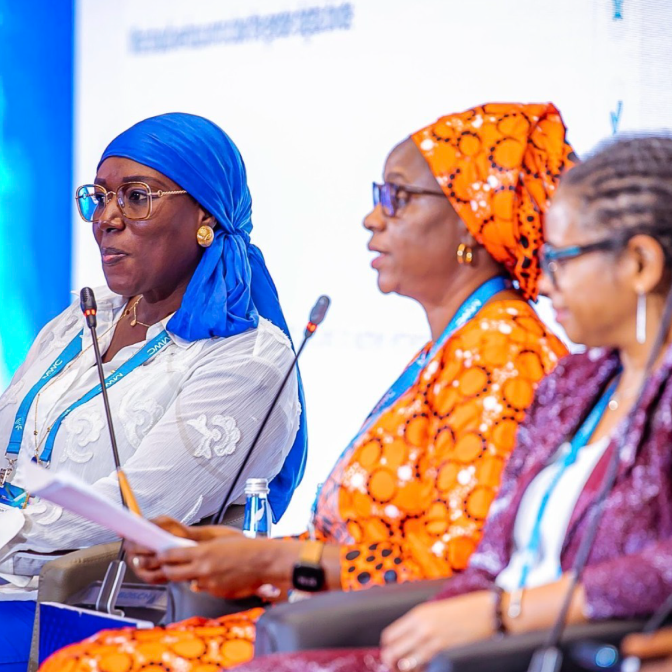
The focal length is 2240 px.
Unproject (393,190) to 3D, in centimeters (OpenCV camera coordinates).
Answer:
(11, -28, 429)

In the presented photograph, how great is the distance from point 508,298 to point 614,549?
1163 millimetres

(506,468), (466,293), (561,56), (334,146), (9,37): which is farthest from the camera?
(9,37)

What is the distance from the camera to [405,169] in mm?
4293

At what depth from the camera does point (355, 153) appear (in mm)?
7910

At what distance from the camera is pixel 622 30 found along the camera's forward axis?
643 centimetres

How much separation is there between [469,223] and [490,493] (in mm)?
685

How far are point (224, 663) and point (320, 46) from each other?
174 inches

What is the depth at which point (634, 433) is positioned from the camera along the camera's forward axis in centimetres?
314

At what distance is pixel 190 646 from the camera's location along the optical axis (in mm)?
3945

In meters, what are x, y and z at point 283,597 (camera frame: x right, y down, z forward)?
(-0.10, 0.50, 4.27)

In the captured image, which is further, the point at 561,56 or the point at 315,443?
the point at 315,443

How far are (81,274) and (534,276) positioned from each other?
603 centimetres

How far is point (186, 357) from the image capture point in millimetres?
5781

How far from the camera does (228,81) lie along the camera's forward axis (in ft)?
28.5

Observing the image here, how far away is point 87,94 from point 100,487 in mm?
4833

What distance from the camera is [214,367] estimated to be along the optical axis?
5617mm

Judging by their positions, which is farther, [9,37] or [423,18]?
[9,37]

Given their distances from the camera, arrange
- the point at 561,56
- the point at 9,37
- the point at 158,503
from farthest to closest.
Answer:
the point at 9,37, the point at 561,56, the point at 158,503

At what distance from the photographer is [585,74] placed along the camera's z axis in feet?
21.7

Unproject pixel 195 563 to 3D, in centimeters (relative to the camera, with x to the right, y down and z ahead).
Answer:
(-24, 39, 384)

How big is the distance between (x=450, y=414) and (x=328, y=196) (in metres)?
4.27
